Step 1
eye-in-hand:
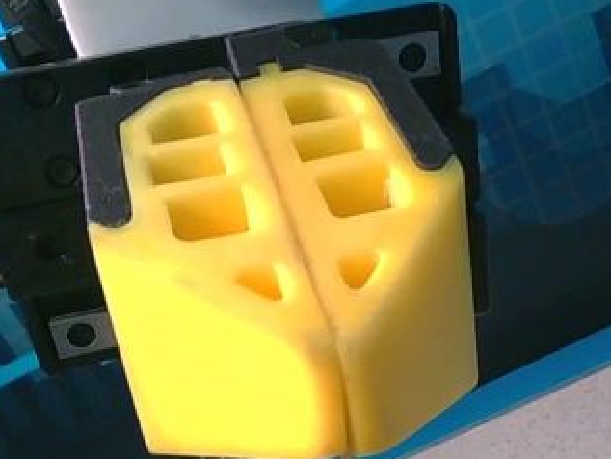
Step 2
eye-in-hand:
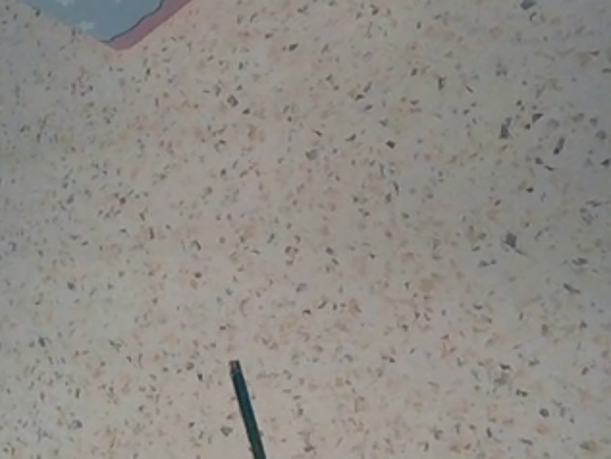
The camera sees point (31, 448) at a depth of 291 millimeters.
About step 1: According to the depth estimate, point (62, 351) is 162 millimeters from the camera.
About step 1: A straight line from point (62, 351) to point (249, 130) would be 79 millimeters long.
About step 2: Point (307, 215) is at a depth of 245 millimeters.
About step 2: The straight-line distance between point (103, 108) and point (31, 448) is 138 millimeters.
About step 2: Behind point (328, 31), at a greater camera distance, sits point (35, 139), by 68 millimeters.
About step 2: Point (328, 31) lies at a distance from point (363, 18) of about 13 millimeters.
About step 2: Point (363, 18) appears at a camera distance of 247 millimeters.
